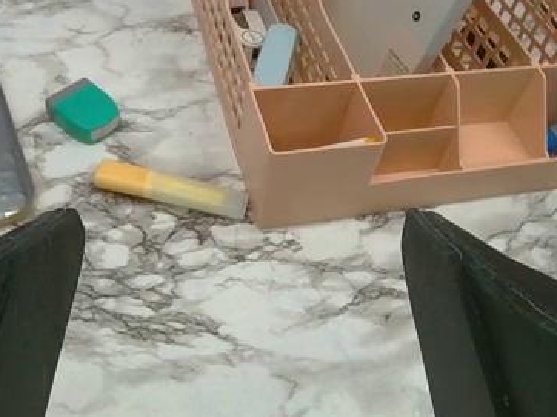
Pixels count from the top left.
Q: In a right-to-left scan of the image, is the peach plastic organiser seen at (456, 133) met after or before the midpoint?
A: before
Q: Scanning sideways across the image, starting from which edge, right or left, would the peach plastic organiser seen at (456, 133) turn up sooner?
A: right
